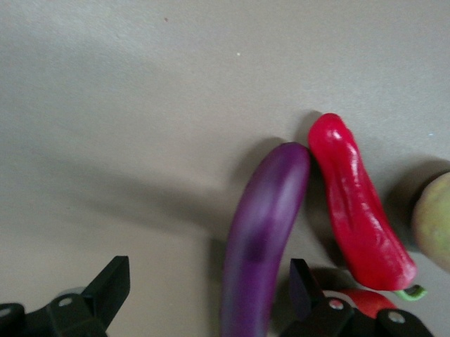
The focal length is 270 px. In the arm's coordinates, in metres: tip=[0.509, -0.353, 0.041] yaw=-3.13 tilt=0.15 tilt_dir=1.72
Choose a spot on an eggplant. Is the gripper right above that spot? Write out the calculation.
Eggplant: at (264, 239)
Going straight down, the gripper lands at: (212, 236)
Offset right in the picture ≈ 0.034 m
Offset up in the picture ≈ 0.017 m
Picture right, in the arm's axes = (cos(yaw), sin(yaw)) = (cos(-3.13), sin(-3.13)) = (-1.000, -0.012)
Picture up, in the arm's axes = (-sin(yaw), cos(yaw)) = (0.012, -1.000)
Move = offset right × picture right + offset up × picture up = 0.034 × (-1.000, -0.012) + 0.017 × (0.012, -1.000) = (-0.034, -0.017) m
Target = tip + move = (0.509, -0.353) + (-0.034, -0.017) = (0.475, -0.370) m
Length of the move = √((-0.034)² + (-0.017)²) = 0.038 m
Lined up (within 0.02 m)? 0.038 ≥ 0.02, so no
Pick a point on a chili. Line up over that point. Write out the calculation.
Chili: at (355, 203)
Going straight down, the gripper lands at: (212, 236)
Offset right in the picture ≈ 0.093 m
Offset up in the picture ≈ 0.037 m
Picture right, in the arm's axes = (cos(yaw), sin(yaw)) = (cos(-3.13), sin(-3.13)) = (-1.000, -0.012)
Picture up, in the arm's axes = (-sin(yaw), cos(yaw)) = (0.012, -1.000)
Move = offset right × picture right + offset up × picture up = 0.093 × (-1.000, -0.012) + 0.037 × (0.012, -1.000) = (-0.093, -0.038) m
Target = tip + move = (0.509, -0.353) + (-0.093, -0.038) = (0.416, -0.391) m
Length of the move = √((-0.093)² + (-0.038)²) = 0.100 m
Lined up before the move (within 0.02 m)? 0.100 ≥ 0.02, so no
